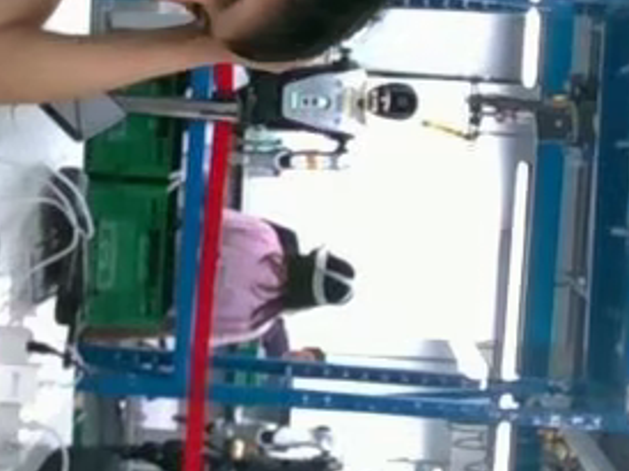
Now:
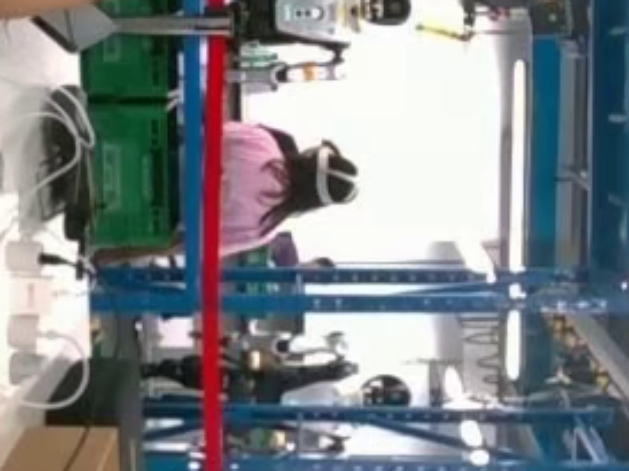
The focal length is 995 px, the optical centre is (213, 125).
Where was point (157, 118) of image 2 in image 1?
[157, 198]
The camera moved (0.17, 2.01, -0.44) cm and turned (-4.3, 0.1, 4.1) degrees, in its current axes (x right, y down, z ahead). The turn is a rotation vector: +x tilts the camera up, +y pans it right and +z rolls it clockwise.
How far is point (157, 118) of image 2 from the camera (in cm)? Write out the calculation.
Same point in image 1: (157, 198)
Lens distortion: small
Corrected for the turn = (157, 198) rotated by (4.3, -0.1, -4.1) degrees = (158, 127)
Disparity in y = 127 − 118 = 9 px, too small to triangulate
Depth by eye ≈ 183.6 cm
